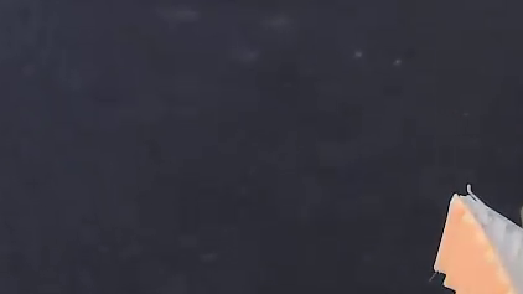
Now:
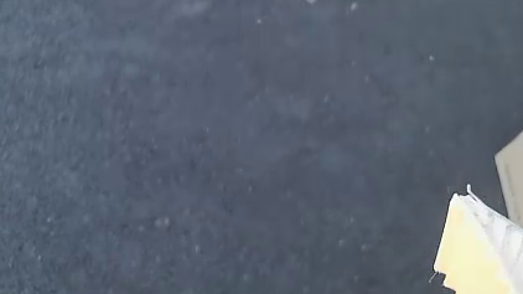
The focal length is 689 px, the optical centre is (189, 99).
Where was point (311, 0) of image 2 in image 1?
[357, 53]
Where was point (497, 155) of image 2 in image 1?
[522, 209]
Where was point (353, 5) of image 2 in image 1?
[396, 60]
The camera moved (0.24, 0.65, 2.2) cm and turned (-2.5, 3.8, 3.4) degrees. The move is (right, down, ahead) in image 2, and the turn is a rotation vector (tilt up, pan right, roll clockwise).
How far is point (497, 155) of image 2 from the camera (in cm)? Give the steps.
Same point in image 1: (522, 209)
Lens distortion: too large to triangulate
Estimated depth ≈ 35.9 cm
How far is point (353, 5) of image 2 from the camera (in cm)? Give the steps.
Same point in image 1: (396, 60)
Lens distortion: too large to triangulate
Estimated depth ≈ 39.7 cm
